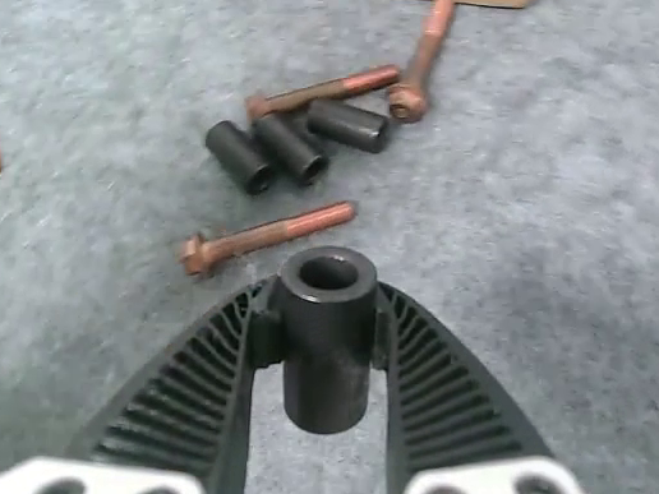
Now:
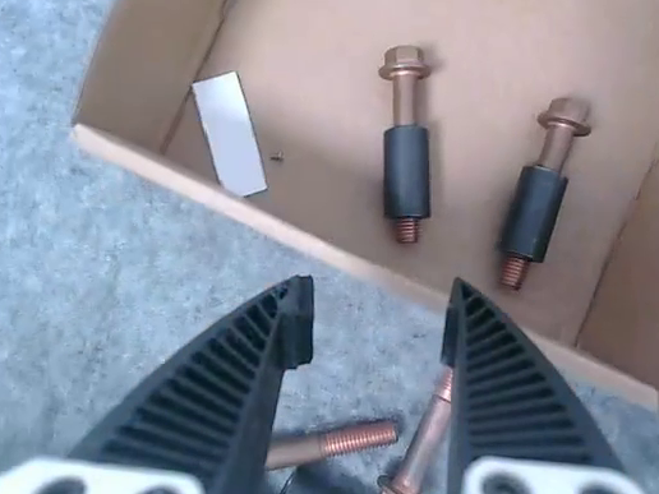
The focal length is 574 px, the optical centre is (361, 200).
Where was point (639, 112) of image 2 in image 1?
out of view
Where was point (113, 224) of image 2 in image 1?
[178, 3]
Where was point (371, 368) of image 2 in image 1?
[371, 45]
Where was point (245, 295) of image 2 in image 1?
[274, 22]
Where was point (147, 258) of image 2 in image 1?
[203, 16]
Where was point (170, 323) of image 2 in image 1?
[221, 48]
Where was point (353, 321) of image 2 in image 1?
[354, 21]
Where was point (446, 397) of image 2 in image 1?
[428, 33]
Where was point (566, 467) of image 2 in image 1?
on the gripper
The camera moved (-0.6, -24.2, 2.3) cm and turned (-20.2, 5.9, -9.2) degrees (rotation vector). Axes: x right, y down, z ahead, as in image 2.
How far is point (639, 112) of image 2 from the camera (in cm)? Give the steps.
In image 1: out of view, so can't triangulate
Estimated depth ≈ 23.4 cm
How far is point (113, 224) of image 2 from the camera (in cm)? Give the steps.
In image 1: (178, 3)
Lens distortion: small
Corrected for the turn = (178, 3) rotated by (20.2, -5.9, 9.2) degrees = (121, -327)
Parallax in y = -327 - 224 = -551 px
Pixels from centre = -327 - 200 = -527 px
Depth = (focal length · move down - pixels from centre · move ahead) / parallax = (574 · (-24.2) - (-527) · 2.3) / (-551) = (-13890.8 - (-1212.1)) / (-551) = -12678.7 / (-551) = 23.0 cm
